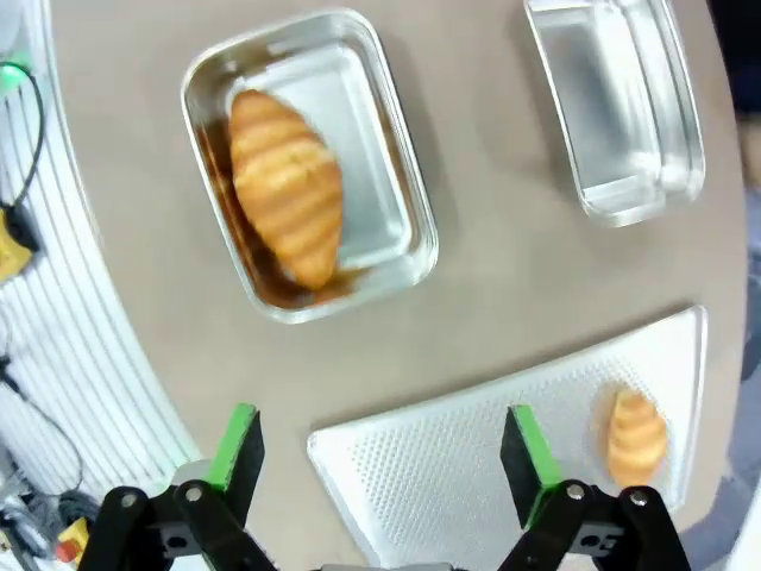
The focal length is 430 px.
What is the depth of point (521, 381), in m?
0.360
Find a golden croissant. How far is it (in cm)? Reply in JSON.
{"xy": [287, 192], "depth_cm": 26.0}
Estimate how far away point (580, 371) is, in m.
0.362
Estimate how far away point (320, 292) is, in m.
0.297
